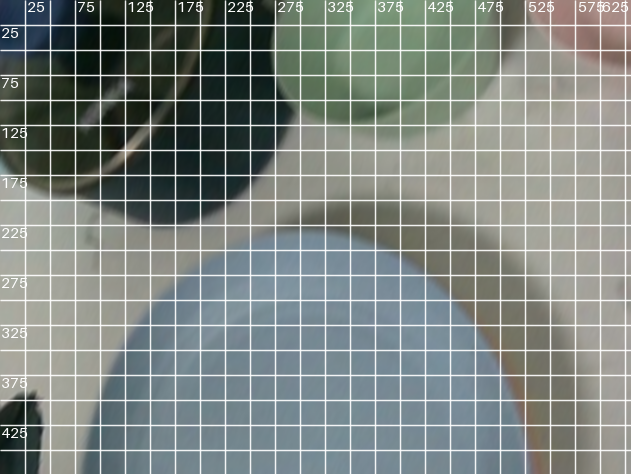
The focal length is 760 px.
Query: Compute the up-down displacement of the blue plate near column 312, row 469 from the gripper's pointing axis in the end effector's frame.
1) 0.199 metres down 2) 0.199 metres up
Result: 1
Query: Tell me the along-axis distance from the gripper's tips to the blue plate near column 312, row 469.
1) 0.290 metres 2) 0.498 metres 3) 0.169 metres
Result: 3
